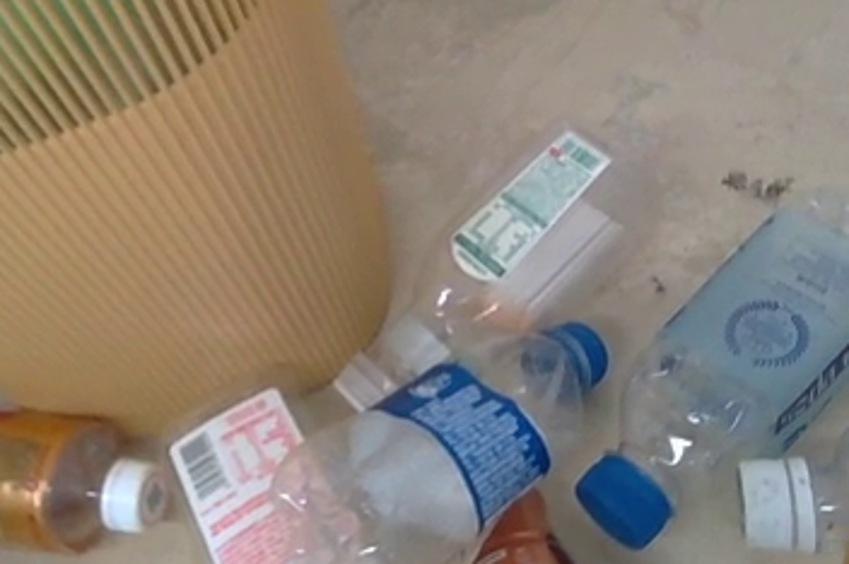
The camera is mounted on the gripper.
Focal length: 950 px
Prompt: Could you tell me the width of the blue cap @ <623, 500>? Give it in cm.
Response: roughly 3.2 centimeters

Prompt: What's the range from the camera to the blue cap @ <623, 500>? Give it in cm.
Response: roughly 33.6 centimeters

